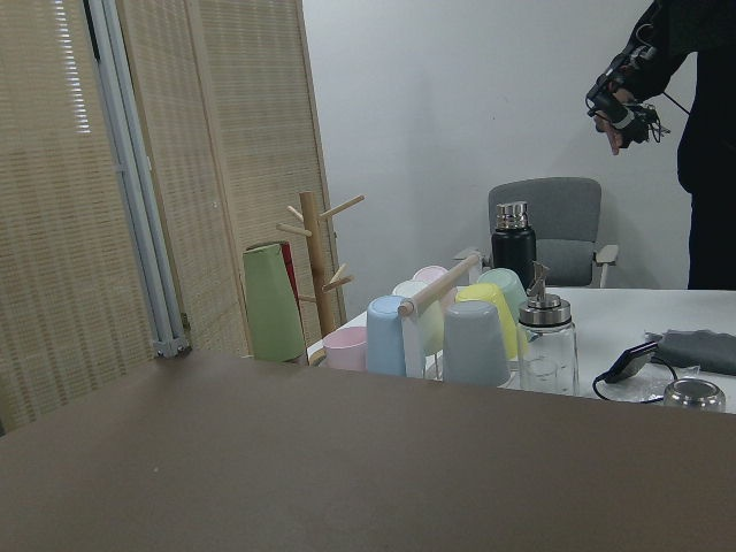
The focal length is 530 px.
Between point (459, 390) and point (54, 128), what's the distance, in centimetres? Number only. 100.3
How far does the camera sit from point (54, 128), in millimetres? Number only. 1078
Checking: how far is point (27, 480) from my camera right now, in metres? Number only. 0.460
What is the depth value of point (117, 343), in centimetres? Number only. 121.2
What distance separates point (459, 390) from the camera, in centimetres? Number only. 51.9
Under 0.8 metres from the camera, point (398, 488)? Yes
